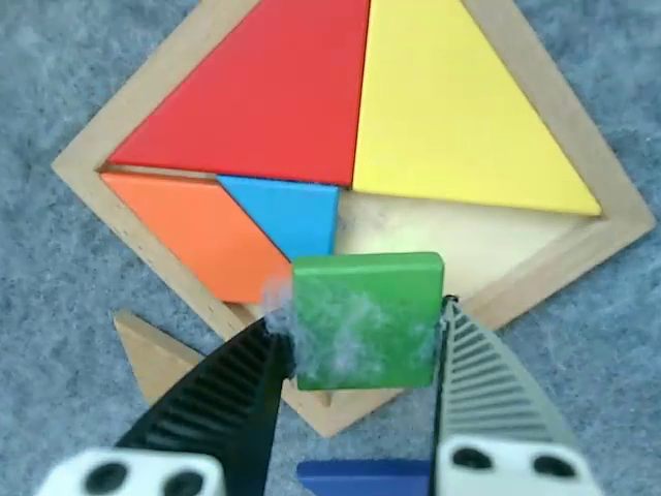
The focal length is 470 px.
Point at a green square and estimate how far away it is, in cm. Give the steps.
Location: (367, 347)
Endpoints: (296, 323), (437, 319)
Apparent span = √((437 - 296)² + (323 - 319)²) = 141 px
Actual span ≈ 3.5 cm
Distance from the camera = focal length × actual span / apparent span = 470 × 3.5 / 141 = 11.7 cm
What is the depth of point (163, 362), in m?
0.15
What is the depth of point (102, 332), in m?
0.16
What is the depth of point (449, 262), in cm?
13.9
